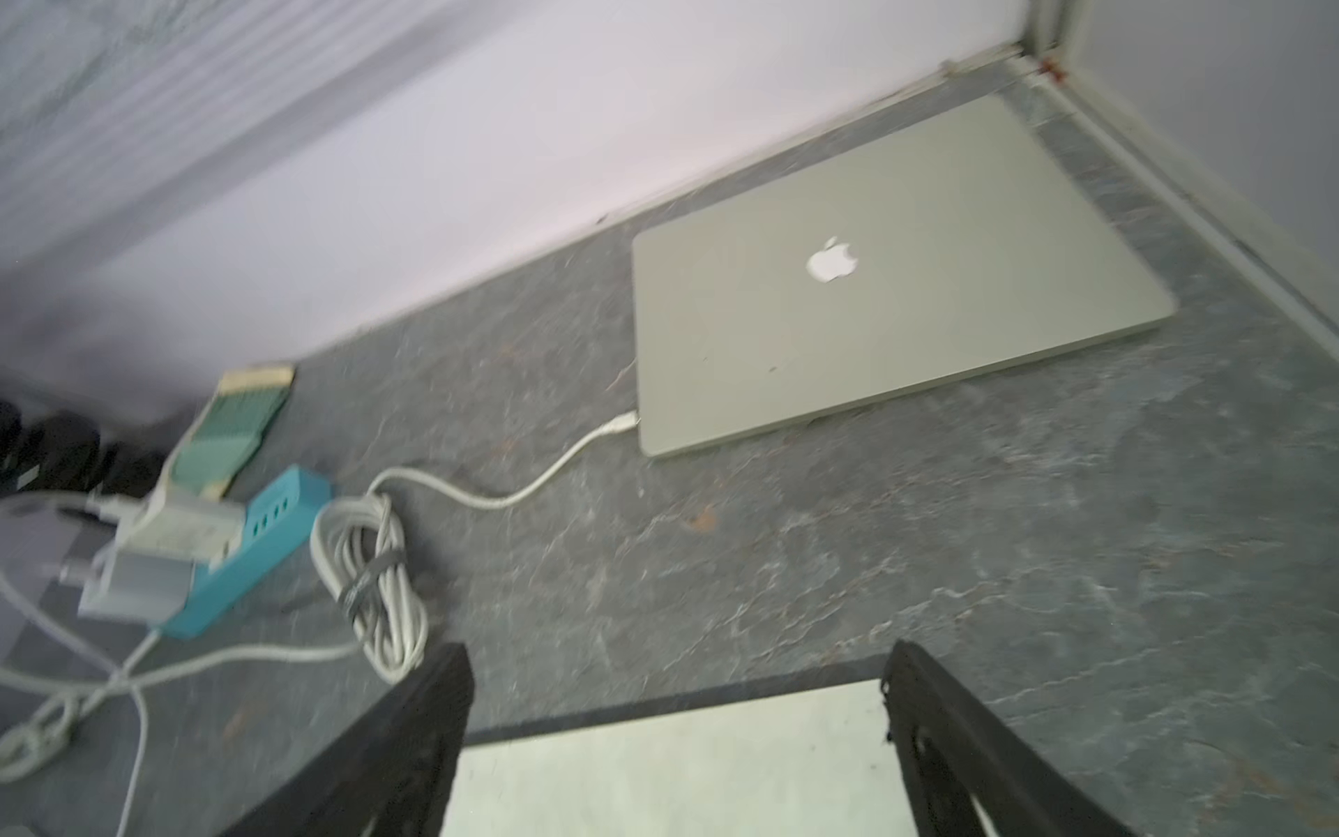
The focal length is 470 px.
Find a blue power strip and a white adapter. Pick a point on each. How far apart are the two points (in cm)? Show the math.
Blue power strip: at (281, 513), depth ≈ 40.9 cm
White adapter: at (188, 527), depth ≈ 39.1 cm
Gap across the image ≈ 6.3 cm
Depth gap = 40.9 - 39.1 = 1.8 cm
Straight-line distance = √(gap across the image² + depth gap²) = √(6.3² + 1.8²) = 6.6 cm
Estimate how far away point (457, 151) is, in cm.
42.1
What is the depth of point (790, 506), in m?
0.273
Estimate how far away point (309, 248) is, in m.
0.485
